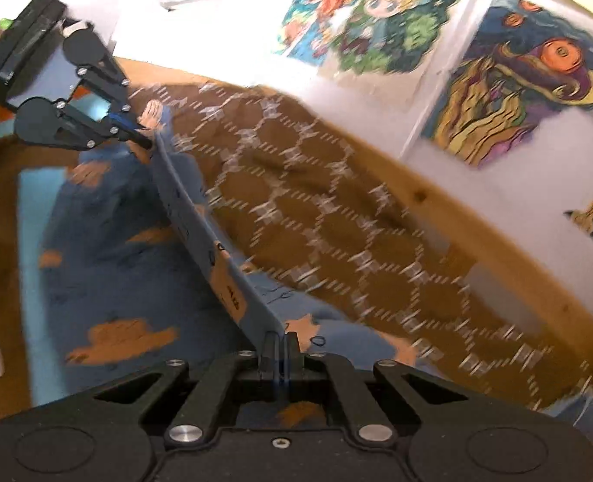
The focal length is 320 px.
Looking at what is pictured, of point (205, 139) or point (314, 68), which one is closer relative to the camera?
point (205, 139)

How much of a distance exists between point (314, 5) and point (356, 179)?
1.935 ft

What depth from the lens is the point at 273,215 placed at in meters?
0.389

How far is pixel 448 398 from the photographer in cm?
6.7

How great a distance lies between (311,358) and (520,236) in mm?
475

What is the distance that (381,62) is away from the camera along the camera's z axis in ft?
1.897

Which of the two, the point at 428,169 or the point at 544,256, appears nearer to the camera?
the point at 544,256

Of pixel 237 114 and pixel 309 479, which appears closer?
pixel 309 479

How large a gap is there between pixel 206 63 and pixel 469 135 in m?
1.008

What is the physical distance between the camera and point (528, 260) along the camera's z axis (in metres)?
0.360

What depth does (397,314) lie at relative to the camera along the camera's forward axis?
366mm

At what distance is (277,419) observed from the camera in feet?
0.686

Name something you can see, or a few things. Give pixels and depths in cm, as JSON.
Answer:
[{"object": "light wooden bed rail", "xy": [490, 241], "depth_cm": 40.0}, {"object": "white wall", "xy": [410, 121], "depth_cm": 54.6}, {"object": "blond cartoon girl", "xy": [381, 16], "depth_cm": 56.7}, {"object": "brown bedspread", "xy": [321, 206], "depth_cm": 43.9}]

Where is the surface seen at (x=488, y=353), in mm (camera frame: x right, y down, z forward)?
(229, 128, 316)

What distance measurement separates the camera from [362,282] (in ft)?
1.279

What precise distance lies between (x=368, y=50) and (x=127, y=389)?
723 millimetres

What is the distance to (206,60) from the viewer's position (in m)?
1.074

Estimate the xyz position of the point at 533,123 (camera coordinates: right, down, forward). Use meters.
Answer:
(0.381, -0.195, 0.391)
